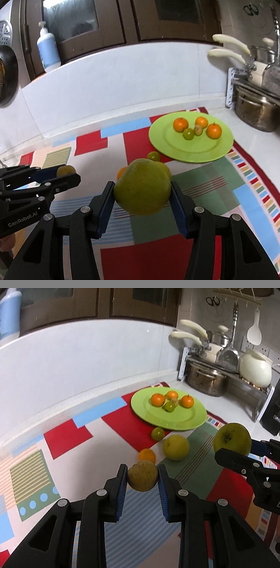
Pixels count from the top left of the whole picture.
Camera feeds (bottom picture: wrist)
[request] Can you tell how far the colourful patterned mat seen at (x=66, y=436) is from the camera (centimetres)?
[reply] 27.1
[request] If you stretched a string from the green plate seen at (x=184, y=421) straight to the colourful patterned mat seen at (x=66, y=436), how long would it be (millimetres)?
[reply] 292
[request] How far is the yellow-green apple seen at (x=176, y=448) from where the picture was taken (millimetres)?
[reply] 223
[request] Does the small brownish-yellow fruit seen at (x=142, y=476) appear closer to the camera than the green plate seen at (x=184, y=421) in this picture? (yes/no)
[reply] Yes.
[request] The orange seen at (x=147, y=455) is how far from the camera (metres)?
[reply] 0.222
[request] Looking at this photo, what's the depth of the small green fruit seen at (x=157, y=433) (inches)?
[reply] 10.7
